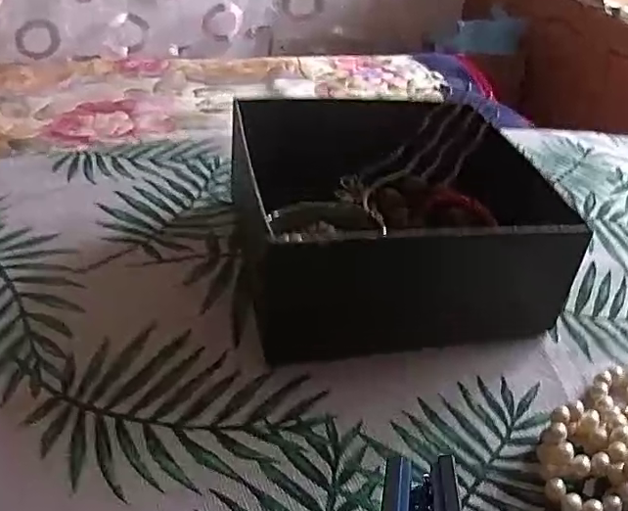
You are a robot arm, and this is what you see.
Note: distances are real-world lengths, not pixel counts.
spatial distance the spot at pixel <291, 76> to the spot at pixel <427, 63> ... 39.9 cm
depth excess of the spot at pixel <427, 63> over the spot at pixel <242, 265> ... 124.1 cm
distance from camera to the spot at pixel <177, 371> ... 21.7 cm
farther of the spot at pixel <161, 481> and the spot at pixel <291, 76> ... The spot at pixel <291, 76>
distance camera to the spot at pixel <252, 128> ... 29.2 cm
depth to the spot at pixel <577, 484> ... 18.0 cm
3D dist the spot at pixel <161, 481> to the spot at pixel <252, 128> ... 17.5 cm
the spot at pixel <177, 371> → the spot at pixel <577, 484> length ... 14.9 cm
